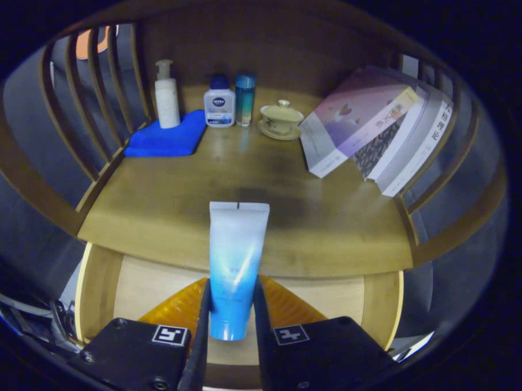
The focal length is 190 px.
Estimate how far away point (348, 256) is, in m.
0.199
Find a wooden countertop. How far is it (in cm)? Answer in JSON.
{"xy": [184, 197], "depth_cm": 25.2}
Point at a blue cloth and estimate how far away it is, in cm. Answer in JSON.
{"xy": [166, 139], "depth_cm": 29.8}
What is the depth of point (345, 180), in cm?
28.1
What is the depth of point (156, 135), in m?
0.306
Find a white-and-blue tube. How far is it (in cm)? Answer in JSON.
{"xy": [236, 261], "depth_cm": 11.2}
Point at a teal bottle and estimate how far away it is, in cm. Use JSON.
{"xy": [244, 98], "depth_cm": 30.9}
